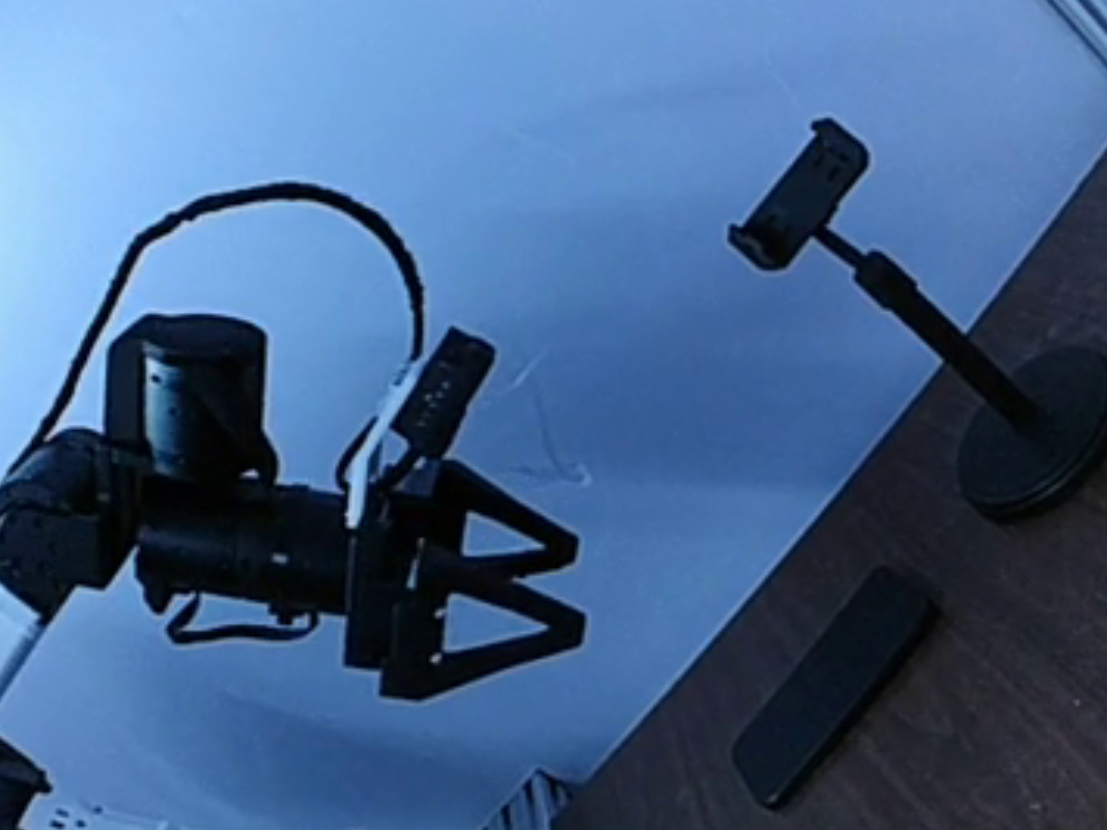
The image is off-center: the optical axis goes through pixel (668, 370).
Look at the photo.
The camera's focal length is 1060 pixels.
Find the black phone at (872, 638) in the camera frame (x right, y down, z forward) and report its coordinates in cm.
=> (11.3, 15.0, 56.7)
